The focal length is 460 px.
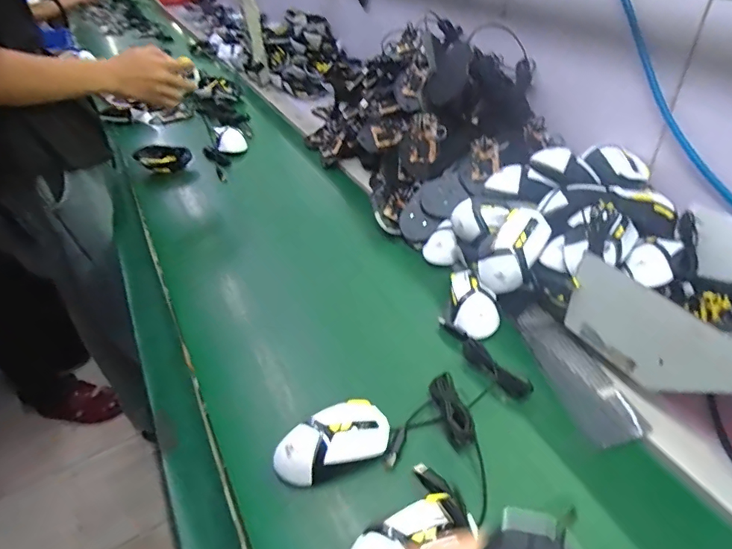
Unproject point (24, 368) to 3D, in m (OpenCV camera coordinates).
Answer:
(-1.395, 0.388, 2.041)

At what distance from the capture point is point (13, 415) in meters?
1.971

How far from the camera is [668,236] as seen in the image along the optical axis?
1.954 ft

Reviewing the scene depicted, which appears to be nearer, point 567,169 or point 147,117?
point 567,169

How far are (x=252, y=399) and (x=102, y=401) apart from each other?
1.078 m

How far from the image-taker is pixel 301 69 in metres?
1.457

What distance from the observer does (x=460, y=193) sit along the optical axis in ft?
2.552

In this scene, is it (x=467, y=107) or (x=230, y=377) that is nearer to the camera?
(x=467, y=107)

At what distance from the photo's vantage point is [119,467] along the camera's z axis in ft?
5.162

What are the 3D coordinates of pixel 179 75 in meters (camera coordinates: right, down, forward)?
(-0.371, -0.401, 0.968)

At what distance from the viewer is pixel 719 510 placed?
408 mm

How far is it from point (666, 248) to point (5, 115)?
1139 millimetres

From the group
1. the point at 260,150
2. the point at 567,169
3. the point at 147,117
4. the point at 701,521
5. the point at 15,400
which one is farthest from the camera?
the point at 15,400

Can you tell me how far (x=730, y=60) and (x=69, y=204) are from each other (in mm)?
1078

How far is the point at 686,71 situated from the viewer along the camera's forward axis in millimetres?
609

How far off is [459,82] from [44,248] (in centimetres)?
91.1

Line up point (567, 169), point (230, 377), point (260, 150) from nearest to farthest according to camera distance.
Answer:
point (567, 169) → point (230, 377) → point (260, 150)

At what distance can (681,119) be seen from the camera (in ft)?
2.109

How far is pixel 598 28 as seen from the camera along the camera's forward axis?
73.9 centimetres

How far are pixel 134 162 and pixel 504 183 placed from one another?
0.919m

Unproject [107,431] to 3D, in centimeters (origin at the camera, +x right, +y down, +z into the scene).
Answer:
(-88.2, 54.1, 167.9)

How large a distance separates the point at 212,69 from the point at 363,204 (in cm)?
141.0

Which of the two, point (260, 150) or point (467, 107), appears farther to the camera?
point (260, 150)
